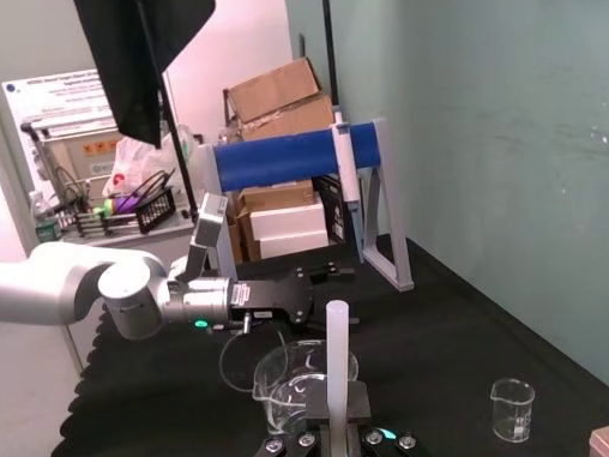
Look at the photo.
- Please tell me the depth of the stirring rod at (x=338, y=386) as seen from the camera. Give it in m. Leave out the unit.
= 0.156
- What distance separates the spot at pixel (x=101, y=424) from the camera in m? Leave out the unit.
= 0.564
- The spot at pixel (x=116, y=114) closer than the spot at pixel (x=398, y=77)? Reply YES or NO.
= YES
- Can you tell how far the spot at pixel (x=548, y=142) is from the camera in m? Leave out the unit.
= 0.913
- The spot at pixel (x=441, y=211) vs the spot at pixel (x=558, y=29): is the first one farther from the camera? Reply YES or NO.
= YES
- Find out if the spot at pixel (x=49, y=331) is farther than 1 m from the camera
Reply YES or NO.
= YES
